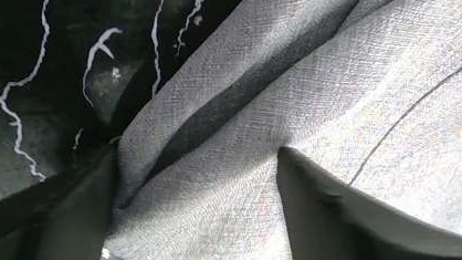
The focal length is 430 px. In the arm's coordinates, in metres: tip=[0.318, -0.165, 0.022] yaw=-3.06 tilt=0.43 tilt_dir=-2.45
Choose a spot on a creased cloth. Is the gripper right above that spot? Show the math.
Creased cloth: pixel (389, 54)
Going straight down, the gripper lands at: (195, 150)
Offset right in the image ≈ 0.056 m
Offset up in the image ≈ 0.038 m
Image right, in the arm's axes = (cos(yaw), sin(yaw)) = (cos(-3.06), sin(-3.06)) = (-0.997, -0.082)
Image up, in the arm's axes = (-sin(yaw), cos(yaw)) = (0.082, -0.997)
Move = offset right * image right + offset up * image up = 0.056 * (-0.997, -0.082) + 0.038 * (0.082, -0.997) = (-0.053, -0.042) m
Target = tip + move = (0.318, -0.165) + (-0.053, -0.042) = (0.265, -0.207) m
Length of the move = sqrt((-0.053)^2 + (-0.042)^2) = 0.068 m
Lined up (within 0.02 m)? 0.068 >= 0.02, so no
